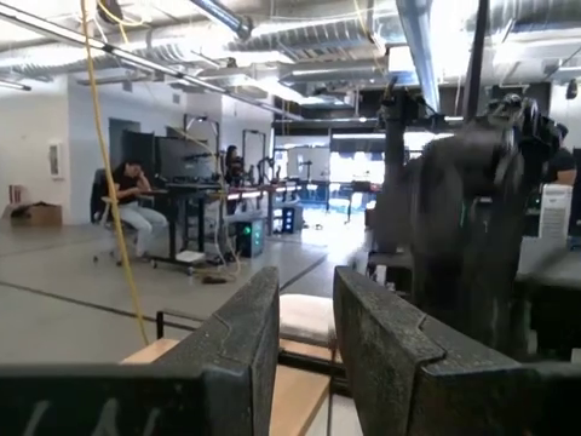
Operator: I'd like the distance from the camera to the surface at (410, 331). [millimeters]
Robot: 68
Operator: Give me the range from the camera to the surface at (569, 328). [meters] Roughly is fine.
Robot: 0.79
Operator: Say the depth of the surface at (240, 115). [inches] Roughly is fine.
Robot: 204
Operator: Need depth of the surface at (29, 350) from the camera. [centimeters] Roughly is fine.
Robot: 226
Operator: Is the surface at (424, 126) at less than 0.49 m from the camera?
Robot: No.
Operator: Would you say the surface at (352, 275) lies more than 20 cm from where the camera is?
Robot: No.
